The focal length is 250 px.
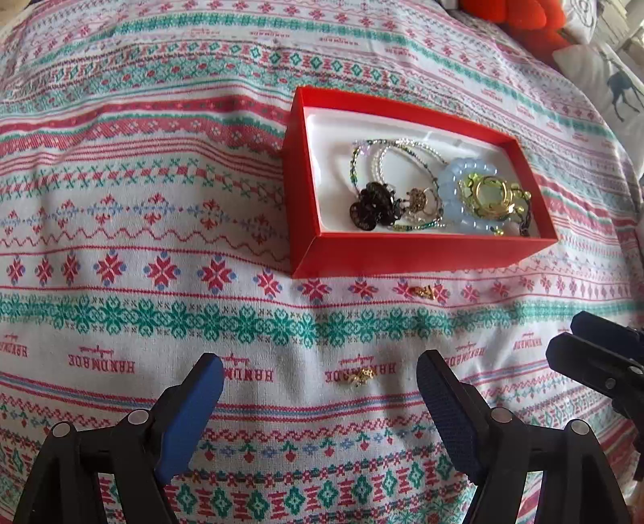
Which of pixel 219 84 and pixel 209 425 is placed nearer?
pixel 209 425

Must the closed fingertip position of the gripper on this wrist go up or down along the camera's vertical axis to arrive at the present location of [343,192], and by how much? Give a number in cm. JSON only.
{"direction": "up", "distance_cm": 7.6}

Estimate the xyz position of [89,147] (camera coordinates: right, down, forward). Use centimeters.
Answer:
(-15.3, -8.1, 13.5)

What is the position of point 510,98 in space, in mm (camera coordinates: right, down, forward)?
(268, -245, 302)

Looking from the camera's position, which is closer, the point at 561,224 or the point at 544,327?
the point at 544,327

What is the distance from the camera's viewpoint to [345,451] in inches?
5.07

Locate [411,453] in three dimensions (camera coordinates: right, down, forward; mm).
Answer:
(50, 103, 138)

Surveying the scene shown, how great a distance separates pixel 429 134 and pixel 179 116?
6.75 inches

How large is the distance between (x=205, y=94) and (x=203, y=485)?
0.243 metres

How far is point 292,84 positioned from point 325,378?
216mm

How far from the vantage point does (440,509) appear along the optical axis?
0.122 m

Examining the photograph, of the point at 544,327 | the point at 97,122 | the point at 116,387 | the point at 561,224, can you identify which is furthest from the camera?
the point at 561,224

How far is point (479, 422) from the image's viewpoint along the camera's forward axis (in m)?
0.064

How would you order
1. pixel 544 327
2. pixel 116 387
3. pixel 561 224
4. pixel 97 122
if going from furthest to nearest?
1. pixel 561 224
2. pixel 544 327
3. pixel 97 122
4. pixel 116 387

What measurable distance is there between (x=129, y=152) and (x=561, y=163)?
1.649 feet

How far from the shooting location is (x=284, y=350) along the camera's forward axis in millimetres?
145

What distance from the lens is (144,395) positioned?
11.5cm

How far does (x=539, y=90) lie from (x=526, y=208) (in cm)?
37.5

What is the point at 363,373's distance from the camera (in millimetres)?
156

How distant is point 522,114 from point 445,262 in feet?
1.085

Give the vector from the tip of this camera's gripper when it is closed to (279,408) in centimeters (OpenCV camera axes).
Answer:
(-2.1, 3.3, 0.3)

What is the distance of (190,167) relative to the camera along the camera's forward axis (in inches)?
5.85

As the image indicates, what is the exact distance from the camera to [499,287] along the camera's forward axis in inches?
7.72

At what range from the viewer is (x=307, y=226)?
130mm

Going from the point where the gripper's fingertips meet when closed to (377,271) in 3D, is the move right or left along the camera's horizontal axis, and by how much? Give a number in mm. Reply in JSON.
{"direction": "right", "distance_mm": 33}

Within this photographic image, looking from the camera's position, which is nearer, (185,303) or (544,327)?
(185,303)

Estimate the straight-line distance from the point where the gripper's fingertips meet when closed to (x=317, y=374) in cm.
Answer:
2.7
